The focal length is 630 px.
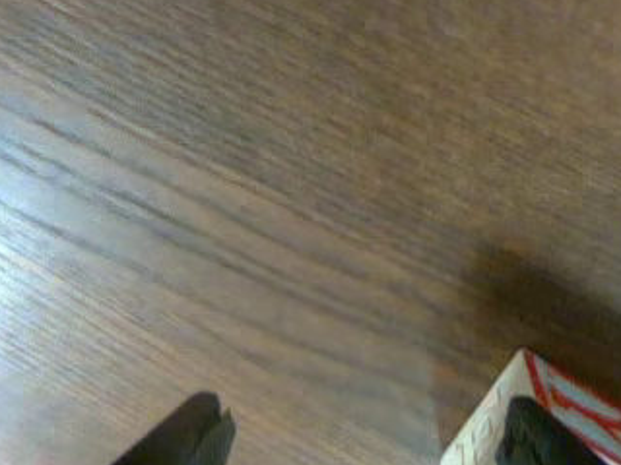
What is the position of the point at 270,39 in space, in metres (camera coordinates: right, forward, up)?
(-0.008, 0.123, 0.038)

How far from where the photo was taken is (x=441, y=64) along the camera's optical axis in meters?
0.117

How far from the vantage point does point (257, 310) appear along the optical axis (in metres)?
0.135

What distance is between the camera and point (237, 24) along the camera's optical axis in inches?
4.85

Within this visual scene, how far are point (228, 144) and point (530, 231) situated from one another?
0.206 feet

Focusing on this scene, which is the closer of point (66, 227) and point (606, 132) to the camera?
point (606, 132)

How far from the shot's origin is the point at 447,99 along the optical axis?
0.387 ft

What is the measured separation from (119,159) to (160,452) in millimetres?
75

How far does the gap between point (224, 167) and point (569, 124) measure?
6.8cm

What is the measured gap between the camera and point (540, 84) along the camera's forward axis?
114mm

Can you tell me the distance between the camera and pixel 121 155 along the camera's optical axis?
0.134m

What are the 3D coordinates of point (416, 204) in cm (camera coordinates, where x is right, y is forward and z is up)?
(2.1, 12.3, 0.6)

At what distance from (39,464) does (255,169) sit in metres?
0.089

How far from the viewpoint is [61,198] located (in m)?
0.139

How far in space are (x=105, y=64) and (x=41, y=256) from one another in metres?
0.045

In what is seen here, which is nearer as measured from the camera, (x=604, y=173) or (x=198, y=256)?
(x=604, y=173)

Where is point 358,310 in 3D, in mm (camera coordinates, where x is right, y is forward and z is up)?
(10, 131, -16)

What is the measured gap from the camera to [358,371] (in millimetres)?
134

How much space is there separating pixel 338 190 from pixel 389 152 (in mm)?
13

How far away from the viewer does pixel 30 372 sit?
15.0 centimetres
